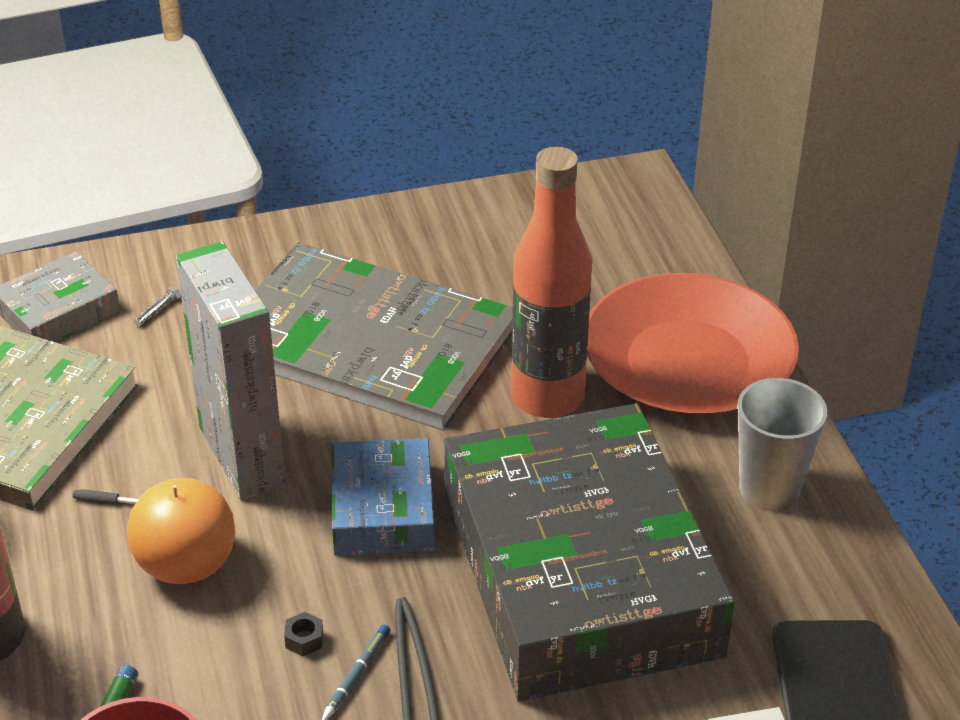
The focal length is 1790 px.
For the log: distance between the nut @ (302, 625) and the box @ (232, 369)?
0.2 m
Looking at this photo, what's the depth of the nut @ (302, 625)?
1.3 m
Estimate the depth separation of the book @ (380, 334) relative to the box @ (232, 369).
0.2 m
